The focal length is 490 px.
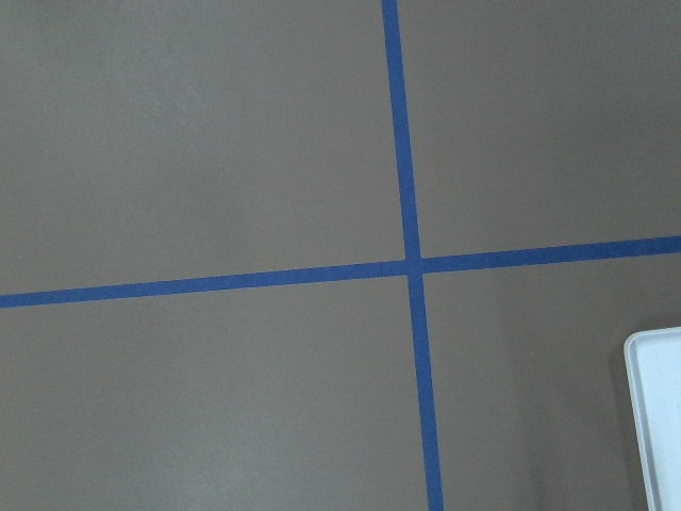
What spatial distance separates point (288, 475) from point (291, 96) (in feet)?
0.864

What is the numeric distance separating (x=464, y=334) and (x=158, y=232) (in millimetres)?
230

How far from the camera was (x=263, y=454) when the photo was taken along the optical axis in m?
0.350

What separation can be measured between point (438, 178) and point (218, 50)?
0.182 metres

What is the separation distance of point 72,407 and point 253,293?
0.577 ft

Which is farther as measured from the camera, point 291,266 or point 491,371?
point 291,266

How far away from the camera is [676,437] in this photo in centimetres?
29.2

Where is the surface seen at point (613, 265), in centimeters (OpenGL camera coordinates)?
(16.5, -0.4, -30.0)

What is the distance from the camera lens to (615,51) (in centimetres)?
29.7

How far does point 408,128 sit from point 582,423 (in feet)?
0.706

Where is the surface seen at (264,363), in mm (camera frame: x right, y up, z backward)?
(-54, -74, -349)

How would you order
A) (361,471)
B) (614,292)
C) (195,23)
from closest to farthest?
1. (614,292)
2. (361,471)
3. (195,23)

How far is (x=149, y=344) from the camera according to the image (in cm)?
36.8

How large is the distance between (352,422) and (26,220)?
0.298 meters

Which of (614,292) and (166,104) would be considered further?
(166,104)

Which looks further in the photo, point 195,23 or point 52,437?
point 52,437

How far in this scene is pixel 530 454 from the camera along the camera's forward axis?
31.1cm

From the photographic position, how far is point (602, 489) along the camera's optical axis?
11.91 inches

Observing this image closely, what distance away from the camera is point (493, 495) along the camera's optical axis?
317 millimetres

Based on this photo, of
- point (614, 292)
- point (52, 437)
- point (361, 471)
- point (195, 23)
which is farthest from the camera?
point (52, 437)

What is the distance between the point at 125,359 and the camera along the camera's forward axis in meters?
0.373

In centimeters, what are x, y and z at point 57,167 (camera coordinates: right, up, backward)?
(-22.0, 7.0, -38.3)

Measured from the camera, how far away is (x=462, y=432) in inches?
12.60
